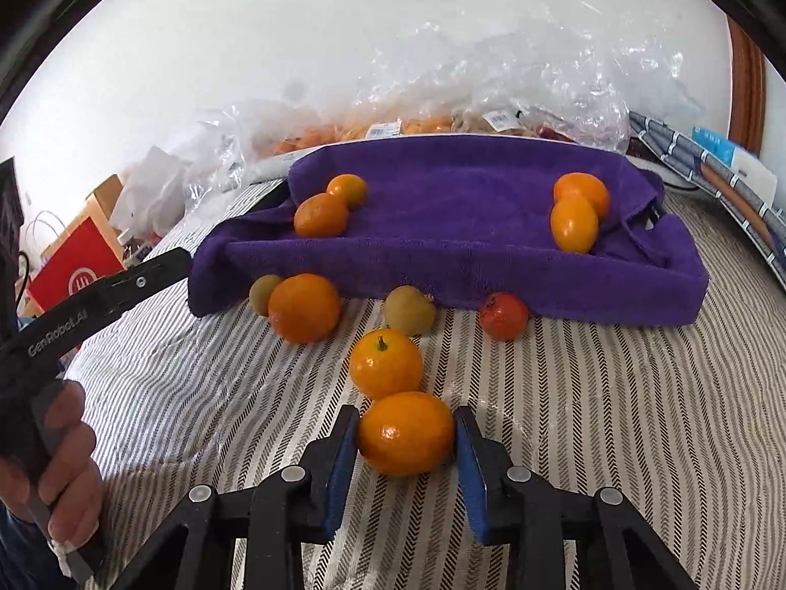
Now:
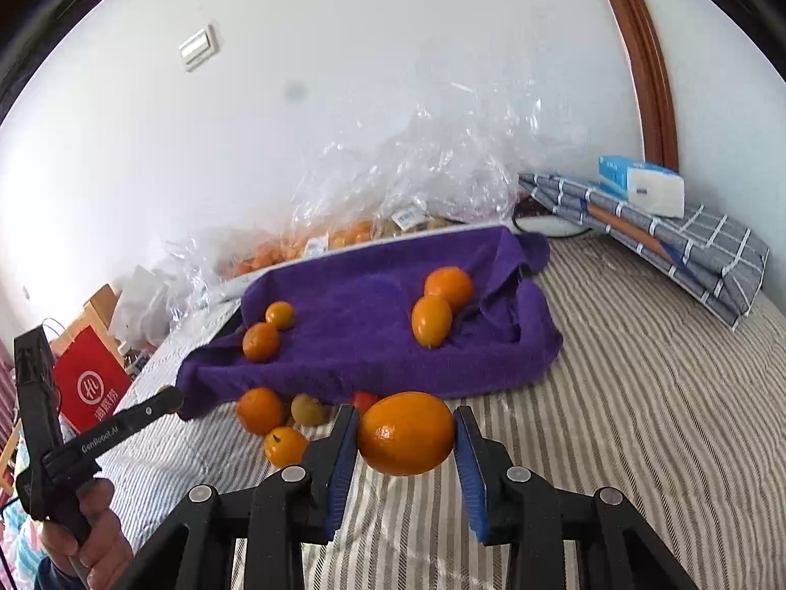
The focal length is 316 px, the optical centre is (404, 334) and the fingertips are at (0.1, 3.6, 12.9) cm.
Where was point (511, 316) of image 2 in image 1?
[653, 244]
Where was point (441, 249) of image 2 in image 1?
[552, 158]
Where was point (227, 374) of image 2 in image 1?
[271, 251]
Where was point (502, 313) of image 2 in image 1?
[644, 238]
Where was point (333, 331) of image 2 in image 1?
[422, 218]
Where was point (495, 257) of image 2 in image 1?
[620, 181]
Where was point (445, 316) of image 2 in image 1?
[593, 223]
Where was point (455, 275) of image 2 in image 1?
[597, 184]
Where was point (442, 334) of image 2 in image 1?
[591, 240]
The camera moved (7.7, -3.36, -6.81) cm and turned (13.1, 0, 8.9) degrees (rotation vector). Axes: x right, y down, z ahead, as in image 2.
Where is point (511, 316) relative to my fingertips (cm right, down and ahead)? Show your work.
In image 1: (653, 244)
Lens distortion: too large to triangulate
Depth: about 23.4 cm
Right of the camera: about 8.3 cm
Down from the camera: about -1.4 cm
Offset = (right, down, depth) - fingertips = (8.3, -1.4, 23.4) - (0.1, 3.6, 12.9) = (8.2, -5.0, 10.5) cm
Would the fingertips close on that exact spot? no
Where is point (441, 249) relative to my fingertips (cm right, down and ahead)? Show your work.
In image 1: (552, 158)
Lens distortion: too large to triangulate
Depth: about 35.0 cm
Right of the camera: about 4.2 cm
Down from the camera: about -9.7 cm
Offset = (right, down, depth) - fingertips = (4.2, -9.7, 35.0) - (0.1, 3.6, 12.9) = (4.1, -13.3, 22.1) cm
Would the fingertips close on that exact spot? no
